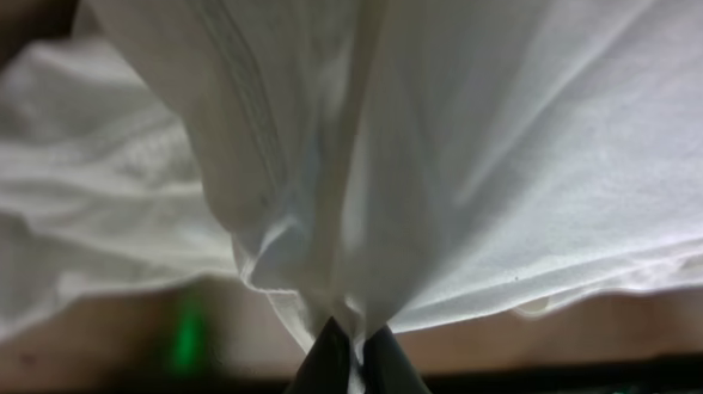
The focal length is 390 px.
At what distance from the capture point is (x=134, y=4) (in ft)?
0.249

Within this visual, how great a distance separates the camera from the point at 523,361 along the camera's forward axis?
0.299m

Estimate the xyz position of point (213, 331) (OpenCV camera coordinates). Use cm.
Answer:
(-6.4, 6.3, 18.1)

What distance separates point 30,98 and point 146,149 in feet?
0.079

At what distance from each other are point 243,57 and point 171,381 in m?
0.200

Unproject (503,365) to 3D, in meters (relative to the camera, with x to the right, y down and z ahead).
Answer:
(0.119, 0.132, 0.298)

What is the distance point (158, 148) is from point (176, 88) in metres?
0.017

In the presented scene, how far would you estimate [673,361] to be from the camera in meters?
0.380

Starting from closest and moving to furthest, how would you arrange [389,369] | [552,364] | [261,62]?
[389,369] < [261,62] < [552,364]

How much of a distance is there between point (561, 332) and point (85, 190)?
0.287 meters

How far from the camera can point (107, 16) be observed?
0.077 meters

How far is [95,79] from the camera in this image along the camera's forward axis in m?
0.084

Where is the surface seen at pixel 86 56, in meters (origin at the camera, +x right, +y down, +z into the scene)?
(-0.055, -0.029, 0.081)

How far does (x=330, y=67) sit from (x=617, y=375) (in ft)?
1.411

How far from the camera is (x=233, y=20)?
8.1 cm

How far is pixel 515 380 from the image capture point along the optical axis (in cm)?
33.3

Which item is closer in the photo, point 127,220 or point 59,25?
point 59,25

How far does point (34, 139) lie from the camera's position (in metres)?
0.089

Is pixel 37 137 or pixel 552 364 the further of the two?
pixel 552 364

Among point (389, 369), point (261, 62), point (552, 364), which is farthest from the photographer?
point (552, 364)

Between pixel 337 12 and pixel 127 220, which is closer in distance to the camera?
pixel 337 12

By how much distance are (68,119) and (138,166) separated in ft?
0.057

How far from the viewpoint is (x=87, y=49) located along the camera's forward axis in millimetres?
80
